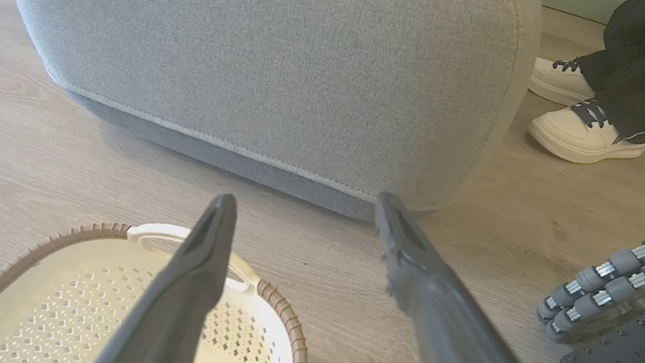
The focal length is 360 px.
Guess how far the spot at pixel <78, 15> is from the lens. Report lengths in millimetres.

352

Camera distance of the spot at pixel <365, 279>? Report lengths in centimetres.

45.8

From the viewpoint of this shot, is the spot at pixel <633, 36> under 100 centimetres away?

yep

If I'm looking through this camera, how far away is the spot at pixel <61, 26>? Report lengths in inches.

14.5

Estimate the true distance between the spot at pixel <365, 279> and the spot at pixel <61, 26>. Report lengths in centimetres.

45.6

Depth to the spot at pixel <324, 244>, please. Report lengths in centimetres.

48.2

